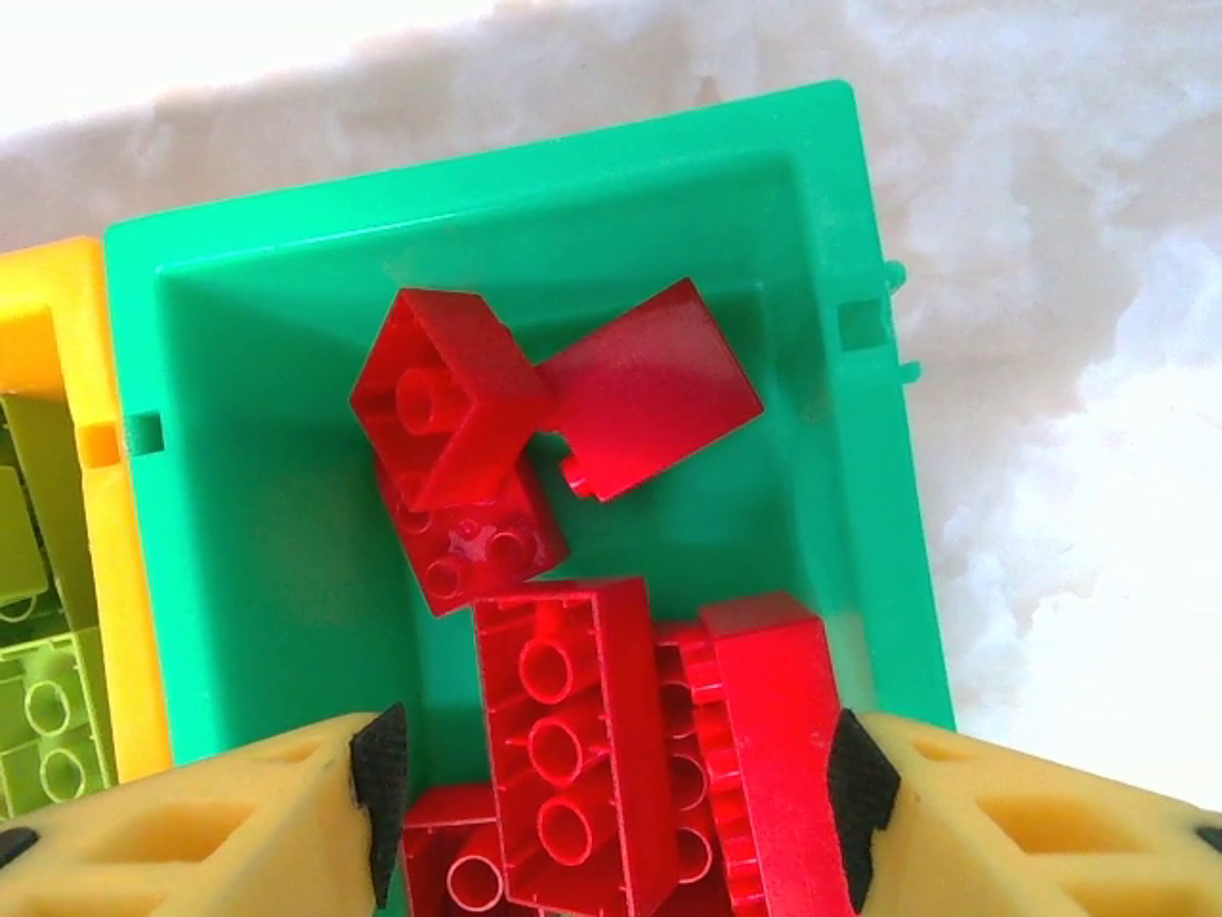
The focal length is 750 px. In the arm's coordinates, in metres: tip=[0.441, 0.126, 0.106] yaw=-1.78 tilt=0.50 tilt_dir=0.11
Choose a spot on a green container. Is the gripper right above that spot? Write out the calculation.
Green container: pixel (841, 344)
Going straight down, the gripper lands at: (663, 647)
Offset right in the picture ≈ 0.030 m
Offset up in the picture ≈ 0.052 m
Picture right, in the arm's axes = (cos(yaw), sin(yaw)) = (cos(-1.78), sin(-1.78)) = (-0.208, -0.978)
Picture up, in the arm's axes = (-sin(yaw), cos(yaw)) = (0.978, -0.208)
Move = offset right * picture right + offset up * picture up = 0.030 * (-0.208, -0.978) + 0.052 * (0.978, -0.208) = (0.045, -0.040) m
Target = tip + move = (0.441, 0.126) + (0.045, -0.040) = (0.486, 0.086) m
Distance to move = sqrt(0.045^2 + (-0.040)^2) = 0.060 m
Lined up (within 0.02 m)? 0.060 >= 0.02, so no
